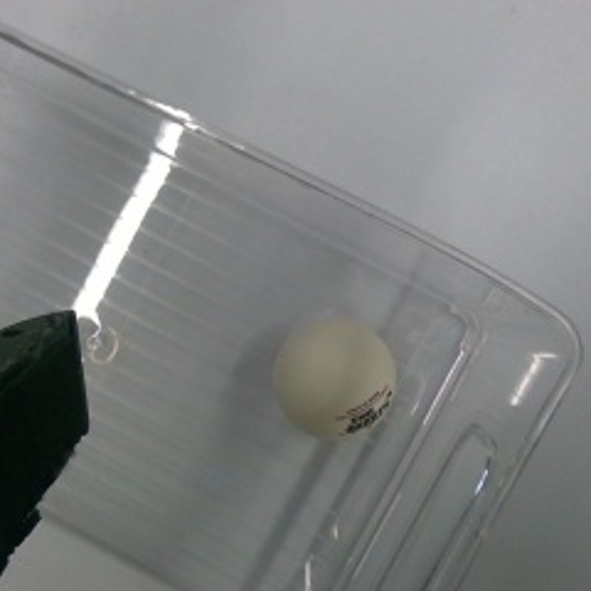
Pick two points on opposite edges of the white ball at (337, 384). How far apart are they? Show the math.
Real span ≈ 4.5 cm
Opposite edges: (311, 321), (358, 432)
Span in the image = √((358 - 311)² + (432 - 321)²) = 121 px
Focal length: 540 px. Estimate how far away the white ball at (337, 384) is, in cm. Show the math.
Distance from the camera = focal length × real span / span in the image = 540 × 4.5 / 121 = 20.1 cm
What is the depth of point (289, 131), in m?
0.206
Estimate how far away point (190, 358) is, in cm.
21.0
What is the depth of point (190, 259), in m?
0.208
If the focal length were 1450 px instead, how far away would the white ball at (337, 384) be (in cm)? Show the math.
Distance from the camera = focal length × real span / span in the image = 1450 × 4.5 / 121 = 53.9 cm
